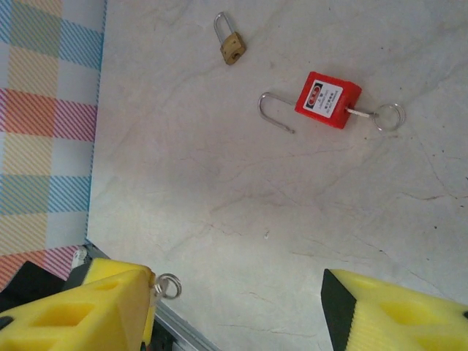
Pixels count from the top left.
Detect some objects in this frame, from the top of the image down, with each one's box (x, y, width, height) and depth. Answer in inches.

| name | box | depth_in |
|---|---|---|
| checkered cloth | [0, 0, 106, 255] | 24.4 |
| brass padlock | [214, 12, 32, 53] | 13.5 |
| red safety padlock | [258, 72, 147, 61] | 9.7 |

